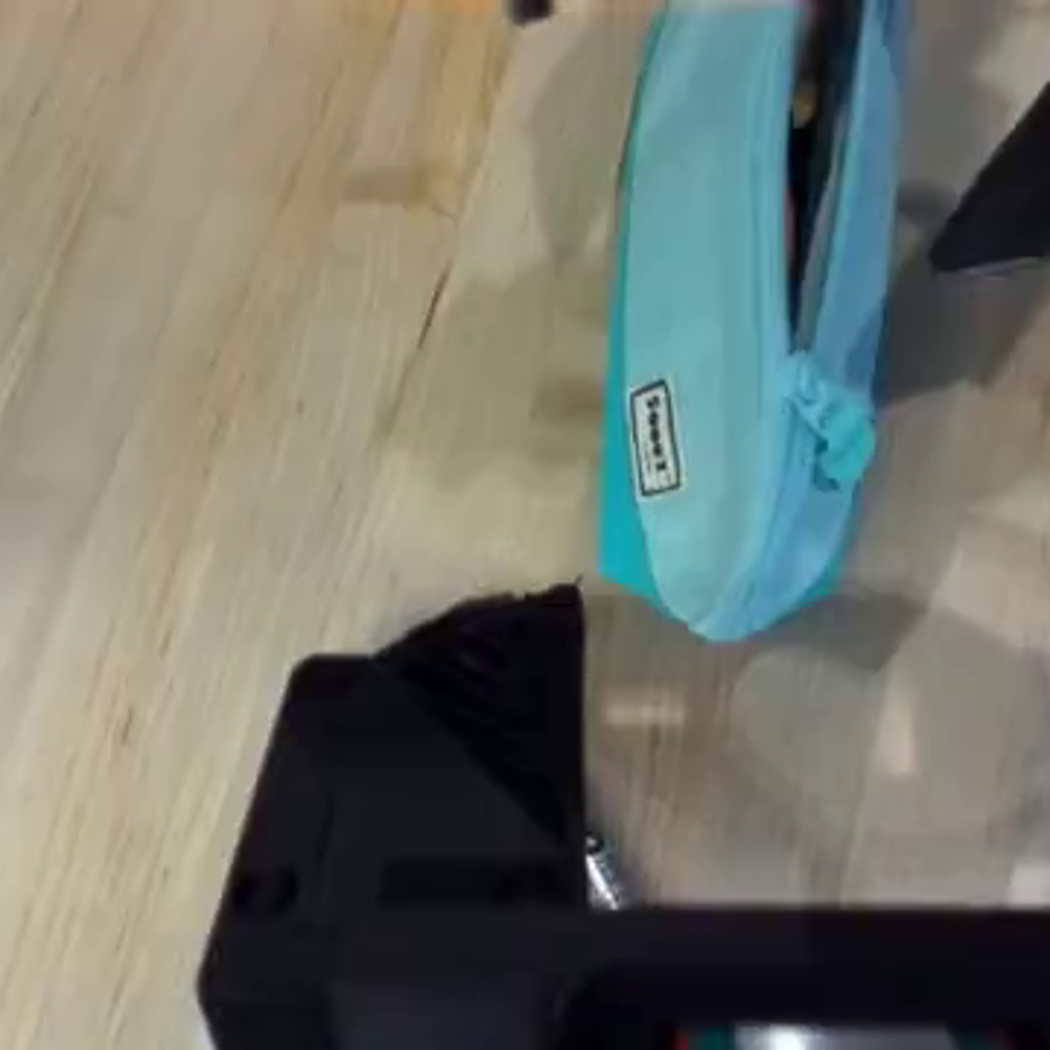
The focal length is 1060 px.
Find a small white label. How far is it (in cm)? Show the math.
Position in the image: (648, 403)
Endpoints: (648, 385), (662, 495)
Span in pixels = sqrt((662 - 648)^2 + (495 - 385)^2) = 111 px
Physical span: about 3.3 cm
Depth = focal length * physical span / span in pixels = 1060 * 3.3 / 111 = 31.5 cm
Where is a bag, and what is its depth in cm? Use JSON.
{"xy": [742, 374], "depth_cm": 27.4}
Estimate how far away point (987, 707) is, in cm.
33.8
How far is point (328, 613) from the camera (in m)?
0.357
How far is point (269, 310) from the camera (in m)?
0.378
